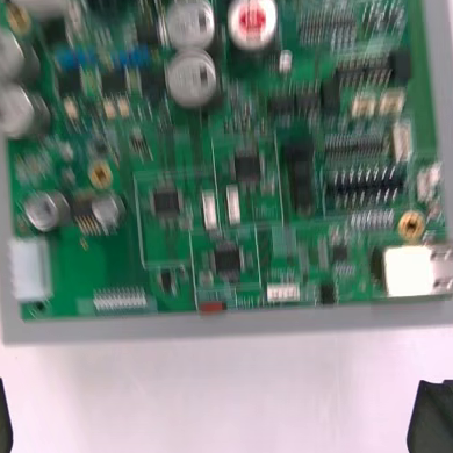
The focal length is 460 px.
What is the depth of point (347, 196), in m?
0.172
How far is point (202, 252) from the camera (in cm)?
18.3
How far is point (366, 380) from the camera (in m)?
0.295
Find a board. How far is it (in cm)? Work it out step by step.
Position in the image: (308, 132)
Edges: (8, 160), (433, 114)
Size in pixels = √((433 − 8)² + (160 − 114)²) = 427 px
True size ≈ 16.8 cm
Depth = focal length × true size / size in pixels = 460 × 16.8 / 427 = 18.1 cm
